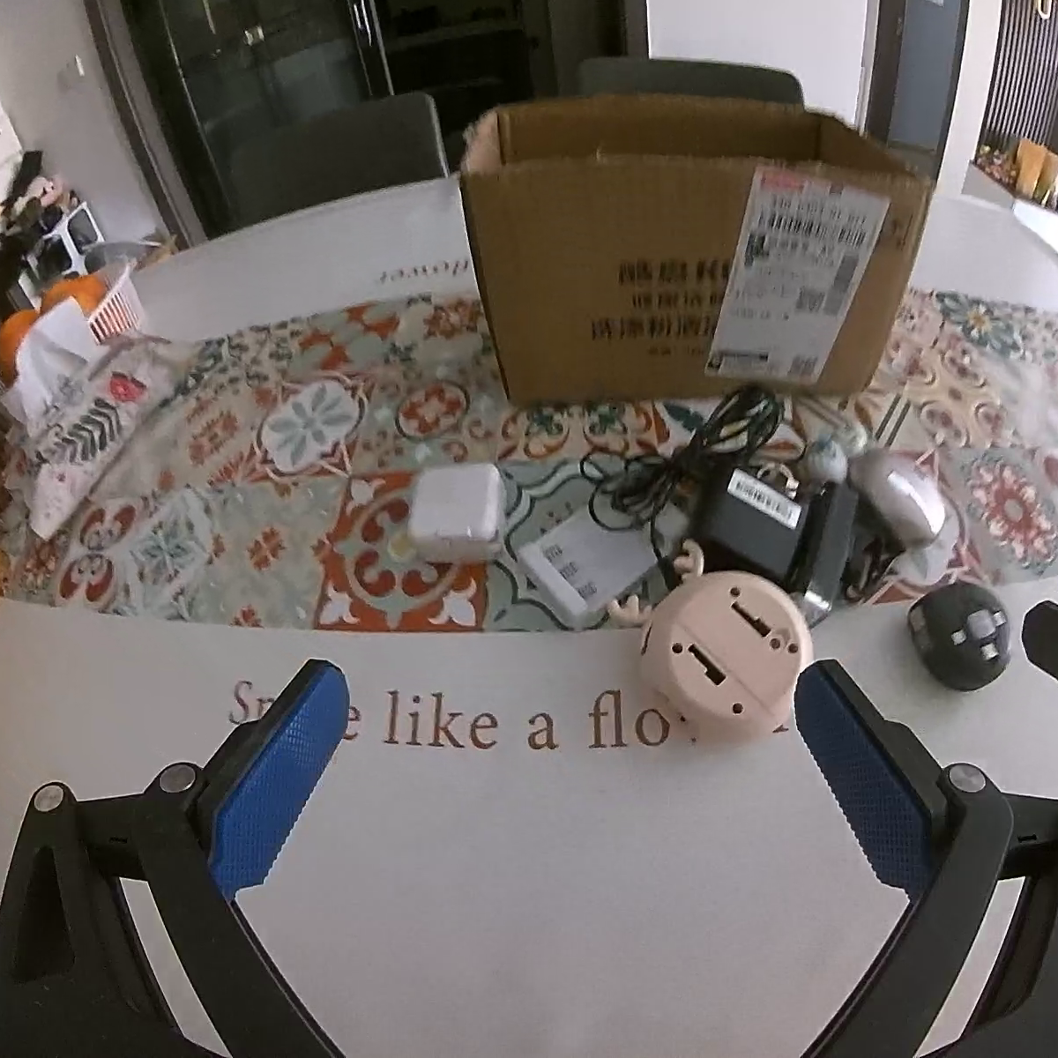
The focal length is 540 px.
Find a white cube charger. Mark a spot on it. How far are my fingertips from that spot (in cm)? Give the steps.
Where the fingertips would meet: at (570, 652), depth ≈ 13.1 cm
White cube charger: at (457, 502), depth ≈ 25.8 cm
Ahead = object depth - fingertip depth = 25.8 - 13.1 = 12.7 cm
Right of the fingertips ≈ -5.5 cm
Down from the fingertips ≈ -3.9 cm
Straight-line distance = √(ahead² + right² + down²) = √(12.7² + (-5.5)² + (-3.9)²) = 14.4 cm
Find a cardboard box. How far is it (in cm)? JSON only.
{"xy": [604, 212], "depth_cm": 21.3}
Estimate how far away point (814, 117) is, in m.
0.27
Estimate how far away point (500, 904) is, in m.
0.18
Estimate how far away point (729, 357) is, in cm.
28.2
